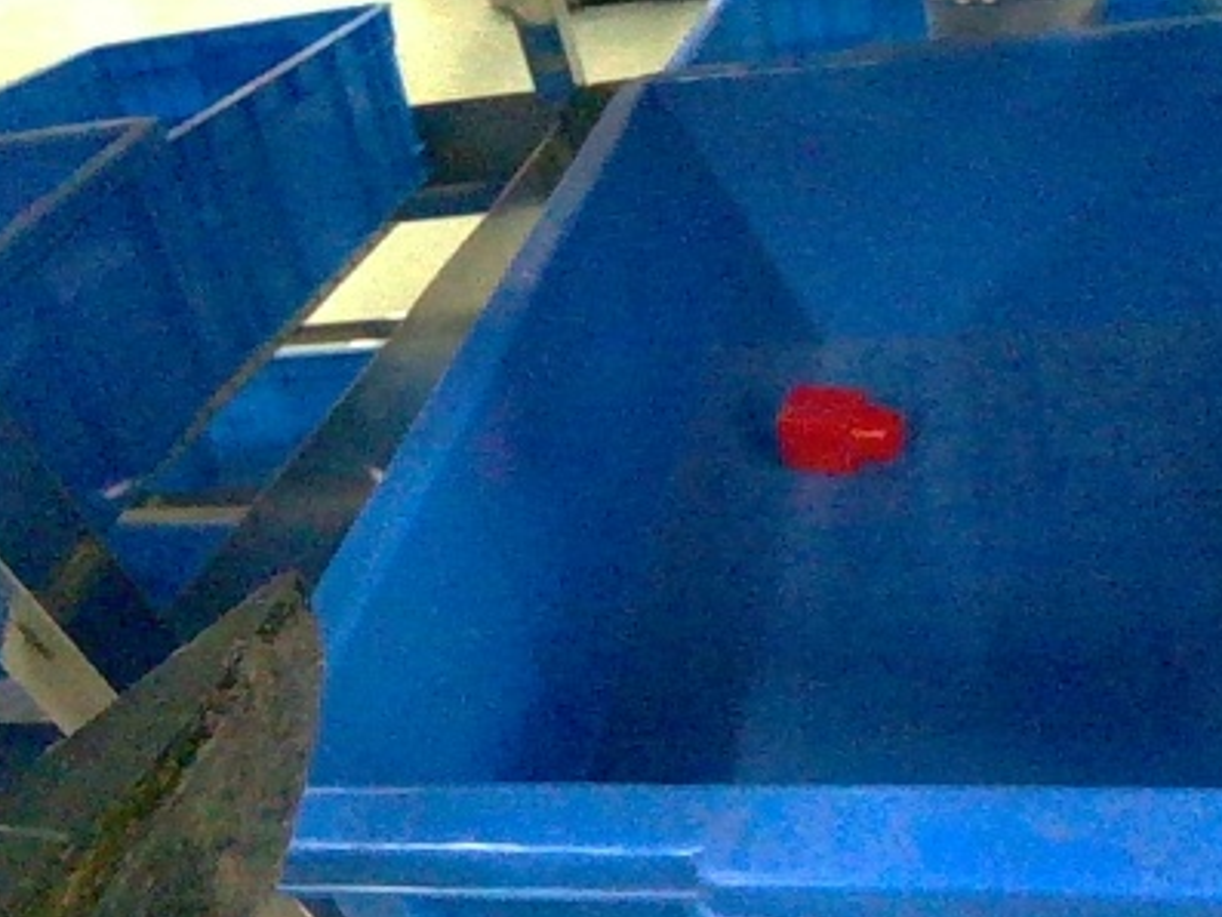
Quick check: width of the small red block?
4.6 cm

Which is further off, the small red block or the deep blue crate?
the small red block

What's the real length of the small red block, longest dimension?
6.8 cm

If you measured straight from the small red block to the deep blue crate with a ruler, what would you get?
39.7 cm

